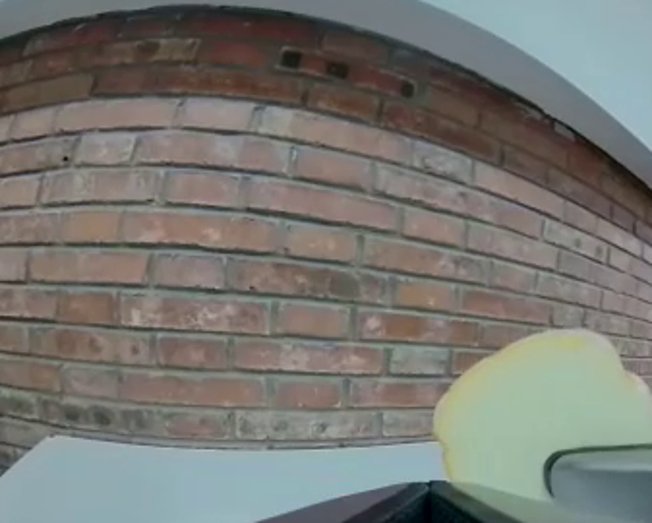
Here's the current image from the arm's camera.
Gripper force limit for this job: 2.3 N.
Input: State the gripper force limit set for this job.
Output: 2.3 N
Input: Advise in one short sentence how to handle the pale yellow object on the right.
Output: Grip it gently by its edges so it isn't squashed or bent.
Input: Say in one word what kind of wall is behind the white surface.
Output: Brick
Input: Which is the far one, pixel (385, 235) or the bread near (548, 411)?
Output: pixel (385, 235)
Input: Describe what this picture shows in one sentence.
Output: A wrist or gripper camera looks across a white surface toward a reddish brick wall, with a pale yellow, bread-slice-shaped object at the lower right beside a grey part and dark gripper parts at the bottom edge.
